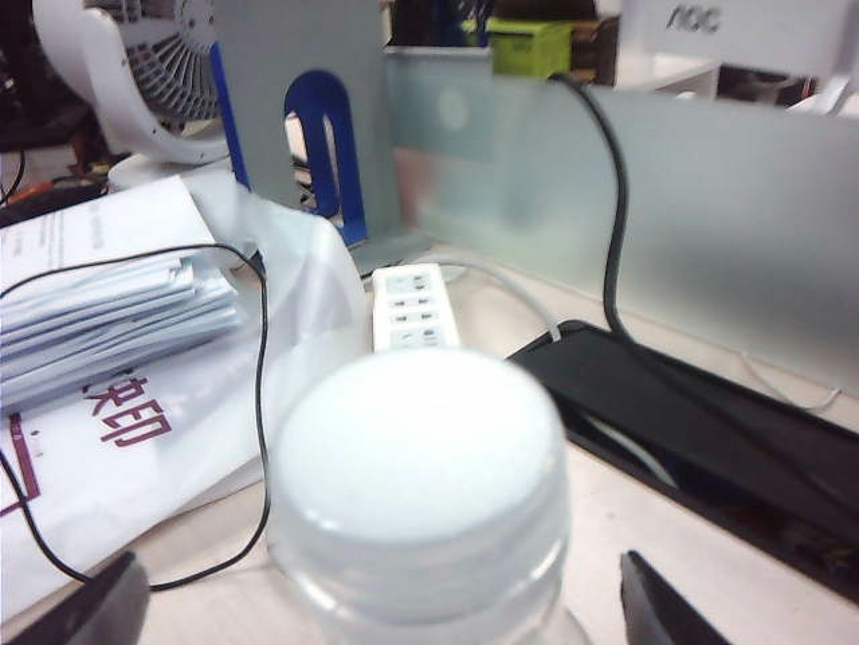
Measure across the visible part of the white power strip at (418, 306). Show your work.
True size ≈ 5.3 cm
Opposite edges: (374, 309), (449, 304)
Size in pixels = √((449 − 374)² + (309 − 304)²) = 75 px
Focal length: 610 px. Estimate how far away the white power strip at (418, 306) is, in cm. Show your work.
Distance from the camera = focal length × true size ÷ size in pixels = 610 × 5.3 ÷ 75 = 43.1 cm
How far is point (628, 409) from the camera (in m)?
0.36
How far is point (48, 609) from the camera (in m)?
0.28
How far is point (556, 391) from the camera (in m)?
0.38
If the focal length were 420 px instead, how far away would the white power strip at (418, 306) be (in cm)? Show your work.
Distance from the camera = focal length × true size ÷ size in pixels = 420 × 5.3 ÷ 75 = 29.7 cm
